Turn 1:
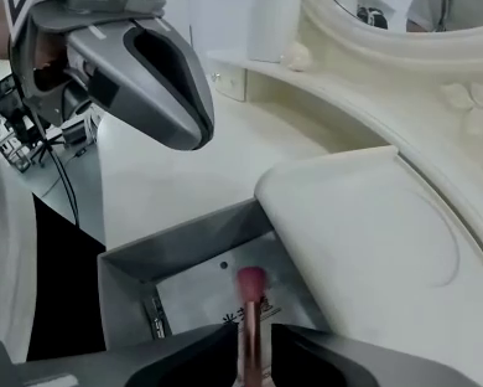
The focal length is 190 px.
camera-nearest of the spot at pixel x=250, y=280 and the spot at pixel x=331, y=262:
the spot at pixel x=331, y=262
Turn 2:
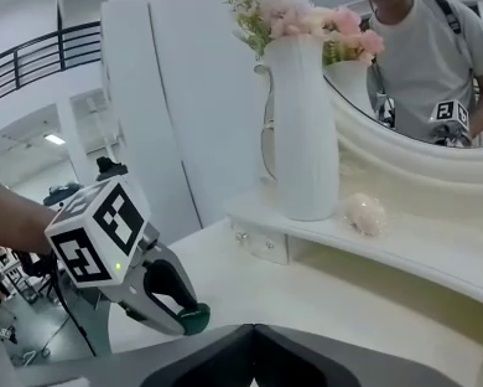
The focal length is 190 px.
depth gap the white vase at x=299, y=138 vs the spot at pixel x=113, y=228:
10.0 centimeters
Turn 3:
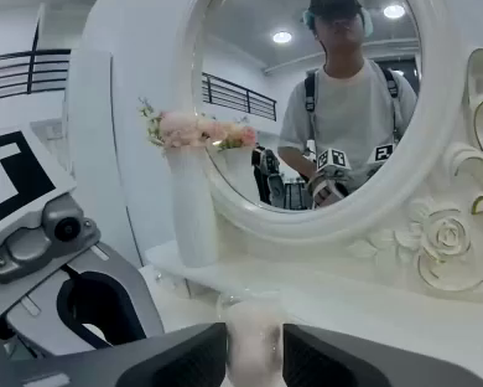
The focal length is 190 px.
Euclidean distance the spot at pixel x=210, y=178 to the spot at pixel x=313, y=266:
27.1 centimeters
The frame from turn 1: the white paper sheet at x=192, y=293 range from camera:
12.4 centimeters
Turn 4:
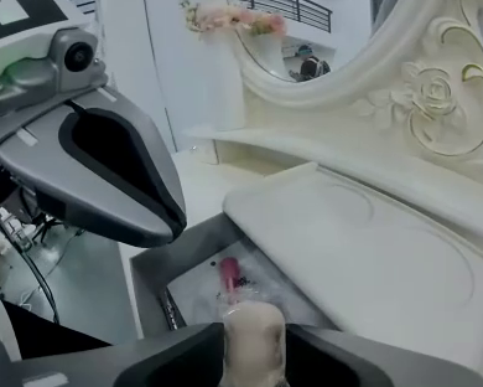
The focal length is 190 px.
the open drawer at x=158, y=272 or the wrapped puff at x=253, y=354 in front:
the wrapped puff
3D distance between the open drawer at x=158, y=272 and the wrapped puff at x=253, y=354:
13.2 centimeters
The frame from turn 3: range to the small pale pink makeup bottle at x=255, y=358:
8.0 centimeters
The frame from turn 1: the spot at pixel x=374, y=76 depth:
23.2 centimeters
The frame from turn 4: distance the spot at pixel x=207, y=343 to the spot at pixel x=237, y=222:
10.8 centimeters
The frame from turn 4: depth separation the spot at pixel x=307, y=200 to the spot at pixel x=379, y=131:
7.6 centimeters
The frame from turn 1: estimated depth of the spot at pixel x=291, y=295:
11.6 centimeters
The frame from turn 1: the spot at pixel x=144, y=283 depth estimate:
12.9 centimeters
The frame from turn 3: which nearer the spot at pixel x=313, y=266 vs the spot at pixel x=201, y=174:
the spot at pixel x=313, y=266
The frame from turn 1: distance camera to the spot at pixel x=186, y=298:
12.2 centimeters
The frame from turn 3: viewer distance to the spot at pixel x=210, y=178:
40.1 centimeters
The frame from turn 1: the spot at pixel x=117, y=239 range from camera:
17.7 centimeters
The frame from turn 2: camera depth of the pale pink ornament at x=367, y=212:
18.1 centimeters
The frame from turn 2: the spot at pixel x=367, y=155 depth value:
22.8 centimeters
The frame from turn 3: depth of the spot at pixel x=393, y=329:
13.7 centimeters
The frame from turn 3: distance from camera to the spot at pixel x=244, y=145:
44.9 centimeters
